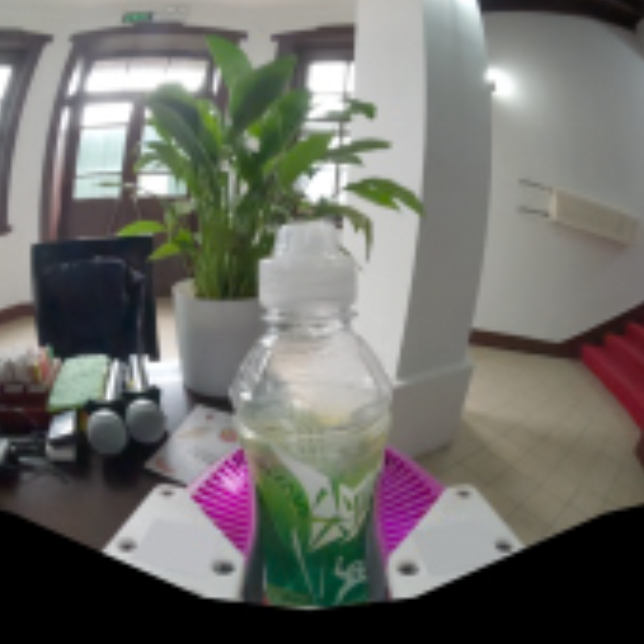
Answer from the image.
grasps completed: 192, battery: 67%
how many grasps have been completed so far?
192 grasps
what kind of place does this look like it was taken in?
indoors, in a hall or lobby
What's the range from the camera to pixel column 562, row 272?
247.7 centimetres
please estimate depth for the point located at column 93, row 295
74.7 centimetres
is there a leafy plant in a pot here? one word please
yes
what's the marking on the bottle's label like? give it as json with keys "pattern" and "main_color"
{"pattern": "leaves and white lettering", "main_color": "green"}
